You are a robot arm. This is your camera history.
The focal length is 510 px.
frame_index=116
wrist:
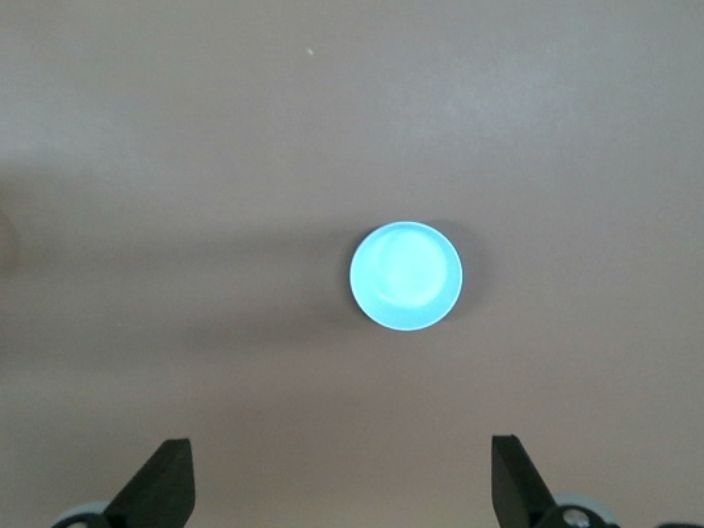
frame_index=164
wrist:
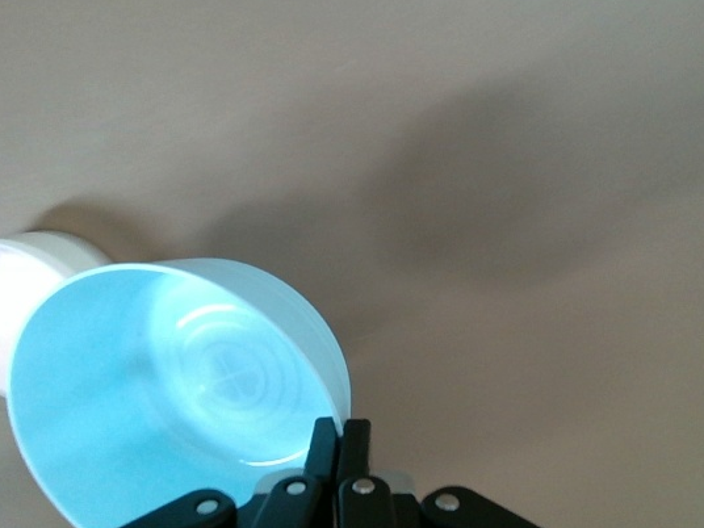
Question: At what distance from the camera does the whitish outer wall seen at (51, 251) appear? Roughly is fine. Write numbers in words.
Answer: Thirty-three centimetres.

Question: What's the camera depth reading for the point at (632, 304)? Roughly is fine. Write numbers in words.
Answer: Thirty centimetres.

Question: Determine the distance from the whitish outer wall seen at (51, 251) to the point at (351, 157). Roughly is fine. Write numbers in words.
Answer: Twenty centimetres.

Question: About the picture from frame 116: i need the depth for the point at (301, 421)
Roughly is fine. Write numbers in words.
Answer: Sixty-four centimetres.

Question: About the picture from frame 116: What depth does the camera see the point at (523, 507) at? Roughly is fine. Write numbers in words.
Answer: Eleven centimetres.

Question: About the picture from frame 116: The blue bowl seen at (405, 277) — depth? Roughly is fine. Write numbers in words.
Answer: Fifty-eight centimetres.

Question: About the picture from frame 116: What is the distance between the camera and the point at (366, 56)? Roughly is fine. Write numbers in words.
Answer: Fifty-four centimetres.

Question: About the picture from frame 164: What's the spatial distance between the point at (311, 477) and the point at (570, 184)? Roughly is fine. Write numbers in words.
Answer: Twenty-three centimetres.

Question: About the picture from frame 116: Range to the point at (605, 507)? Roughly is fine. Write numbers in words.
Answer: Sixty-two centimetres.

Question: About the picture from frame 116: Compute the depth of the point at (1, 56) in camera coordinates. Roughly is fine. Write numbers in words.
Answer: Fifty-nine centimetres.

